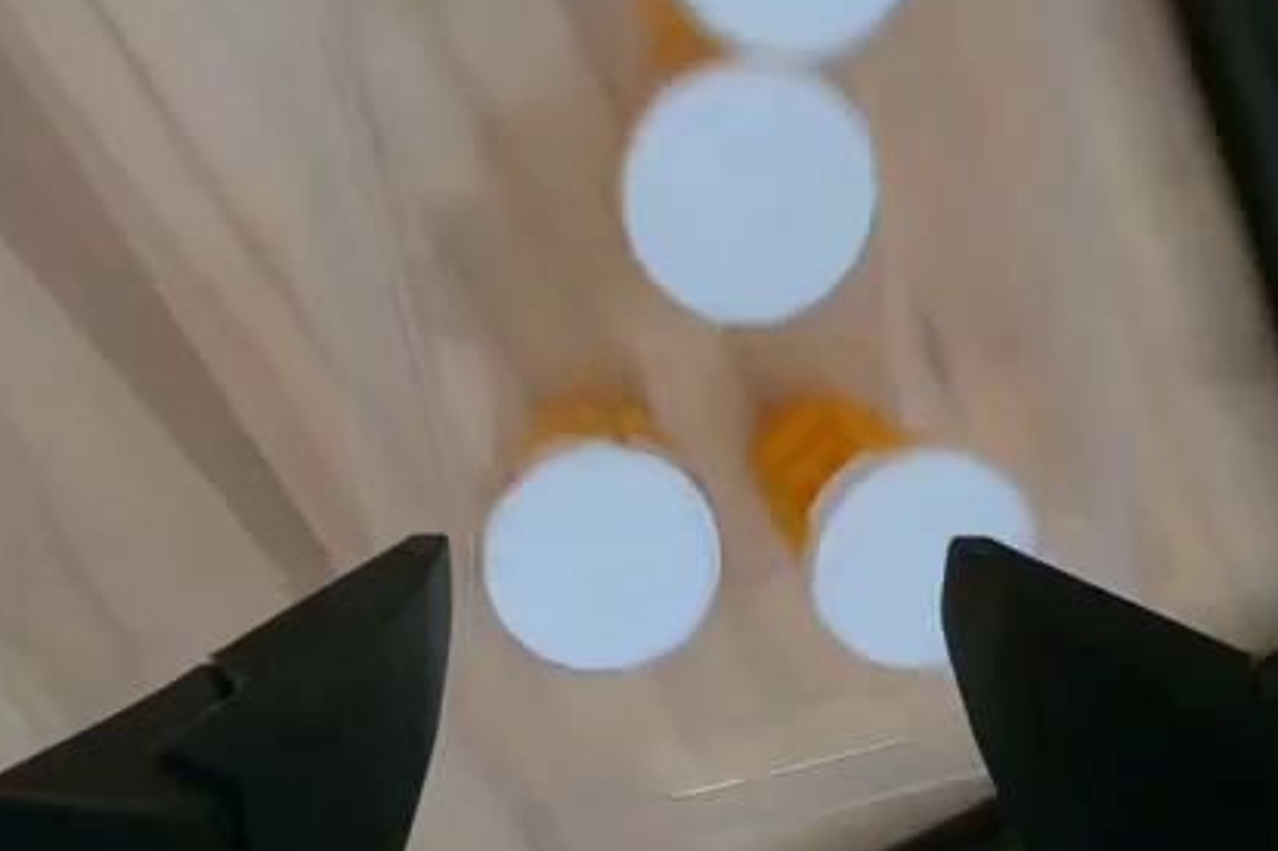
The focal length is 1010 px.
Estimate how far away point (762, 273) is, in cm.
18.4
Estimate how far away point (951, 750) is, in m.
0.29
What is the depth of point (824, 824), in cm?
29.3
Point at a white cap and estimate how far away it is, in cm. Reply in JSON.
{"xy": [750, 174], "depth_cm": 18.0}
